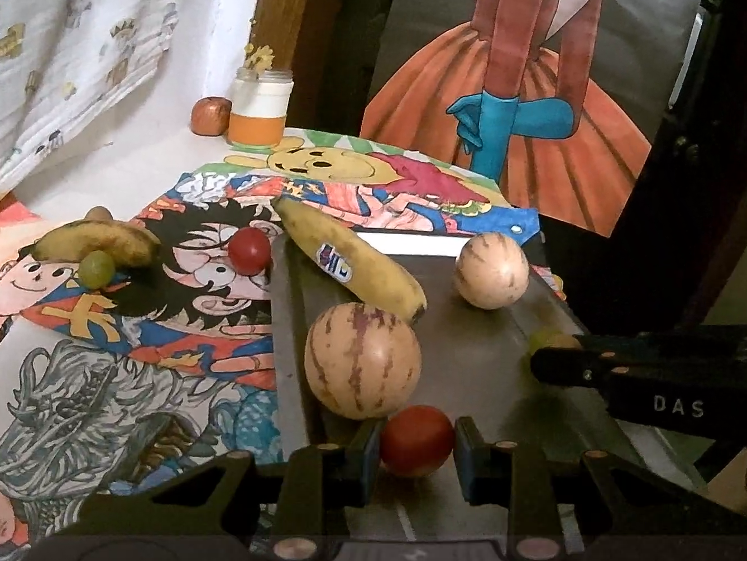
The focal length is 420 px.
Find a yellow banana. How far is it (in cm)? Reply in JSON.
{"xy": [357, 268], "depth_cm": 26.0}
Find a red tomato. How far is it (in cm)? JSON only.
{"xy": [416, 436], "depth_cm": 14.7}
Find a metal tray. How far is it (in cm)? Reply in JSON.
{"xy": [485, 371], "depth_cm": 24.2}
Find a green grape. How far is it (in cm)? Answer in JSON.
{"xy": [97, 268], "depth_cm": 20.1}
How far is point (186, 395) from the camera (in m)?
0.17
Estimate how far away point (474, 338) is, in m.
0.27
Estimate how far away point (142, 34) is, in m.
0.29
